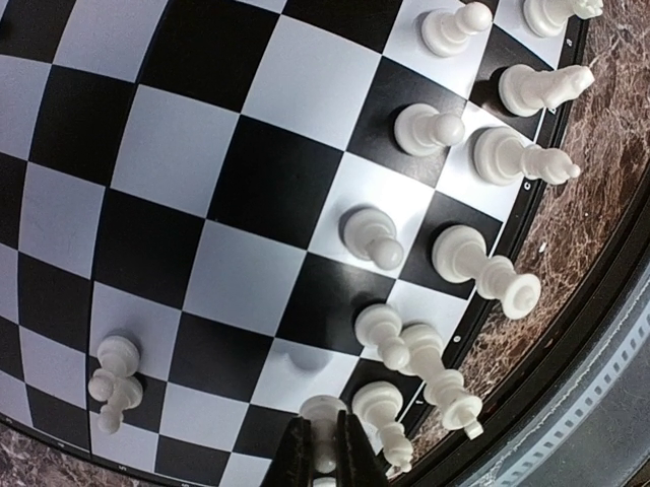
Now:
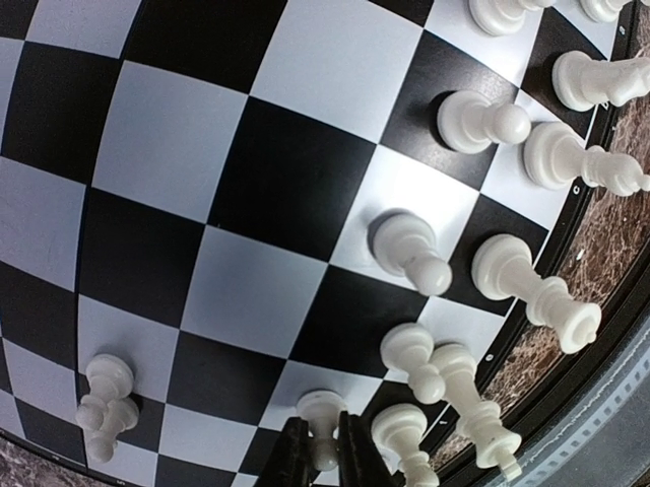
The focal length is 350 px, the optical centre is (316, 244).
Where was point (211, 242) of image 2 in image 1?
[210, 234]
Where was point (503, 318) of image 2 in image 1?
[466, 301]
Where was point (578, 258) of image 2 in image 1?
[541, 250]
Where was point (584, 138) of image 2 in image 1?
[532, 139]
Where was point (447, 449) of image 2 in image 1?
[429, 436]
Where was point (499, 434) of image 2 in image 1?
[460, 396]
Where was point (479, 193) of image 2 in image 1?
[435, 190]
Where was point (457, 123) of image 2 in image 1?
[409, 131]
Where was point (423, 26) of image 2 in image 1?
[381, 53]
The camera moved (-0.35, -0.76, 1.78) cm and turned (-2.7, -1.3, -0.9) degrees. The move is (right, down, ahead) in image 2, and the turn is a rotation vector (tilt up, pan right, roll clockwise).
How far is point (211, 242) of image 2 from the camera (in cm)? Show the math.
In image 1: (210, 234)
Lens distortion: small
With the camera's turn undone = (210, 234) rotated by (2.7, 1.3, 0.9) degrees = (219, 216)
Shift in y = 216 - 242 = -26 px
Pixels from centre = 216 - 244 = -28 px
Depth = (focal length * move down - pixels from centre * move ahead) / shift = (350 * (-0.76) - (-28) * 1.78) / (-26) = (-266 - (-49.84)) / (-26) = -216.16 / (-26) = 8.3 cm
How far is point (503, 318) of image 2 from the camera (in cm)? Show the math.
In image 1: (466, 301)
Lens distortion: too large to triangulate
Depth ≈ 10.1 cm
